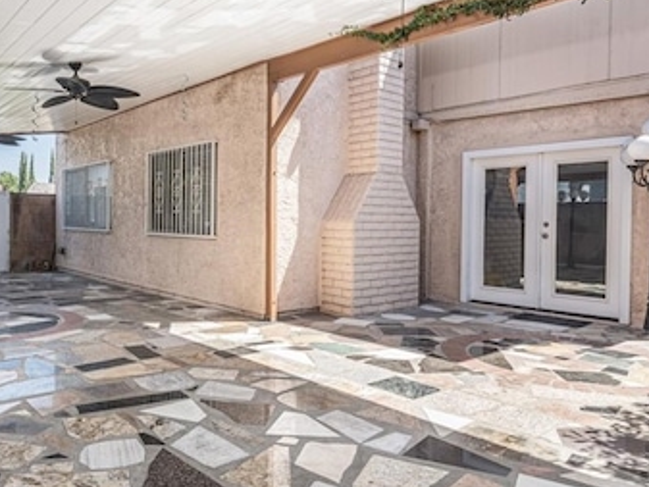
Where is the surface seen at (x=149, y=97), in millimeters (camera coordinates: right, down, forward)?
(-2458, -2049, 7687)

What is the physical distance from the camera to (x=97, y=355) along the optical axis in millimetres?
4502

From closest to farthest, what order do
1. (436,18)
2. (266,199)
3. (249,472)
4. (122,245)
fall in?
(249,472) < (436,18) < (266,199) < (122,245)

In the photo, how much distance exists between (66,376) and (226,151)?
360 cm

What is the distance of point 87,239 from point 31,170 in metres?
16.3

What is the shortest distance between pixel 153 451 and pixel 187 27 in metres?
3.58

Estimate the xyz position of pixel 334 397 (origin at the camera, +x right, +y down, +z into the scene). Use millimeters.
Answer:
(38, 977, 3739)

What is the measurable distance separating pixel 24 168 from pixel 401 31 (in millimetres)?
21574

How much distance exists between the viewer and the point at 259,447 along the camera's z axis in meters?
2.90

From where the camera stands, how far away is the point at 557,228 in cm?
718

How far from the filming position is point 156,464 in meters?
2.61

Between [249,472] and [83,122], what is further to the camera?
[83,122]

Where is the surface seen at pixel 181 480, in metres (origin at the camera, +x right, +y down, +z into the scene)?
(-0.63, 1.04, 2.47)

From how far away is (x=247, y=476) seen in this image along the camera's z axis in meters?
2.57

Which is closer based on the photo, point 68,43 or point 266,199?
point 68,43

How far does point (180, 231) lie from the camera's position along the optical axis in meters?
7.53

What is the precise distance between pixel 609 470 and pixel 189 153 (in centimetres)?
583

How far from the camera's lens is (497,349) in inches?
209

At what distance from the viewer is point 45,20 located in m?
4.28

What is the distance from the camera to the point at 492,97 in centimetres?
745

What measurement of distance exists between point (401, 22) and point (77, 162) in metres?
7.42

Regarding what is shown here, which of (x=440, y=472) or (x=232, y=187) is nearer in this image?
(x=440, y=472)

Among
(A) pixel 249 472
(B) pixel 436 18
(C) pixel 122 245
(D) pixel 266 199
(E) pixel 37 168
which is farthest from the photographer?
(E) pixel 37 168
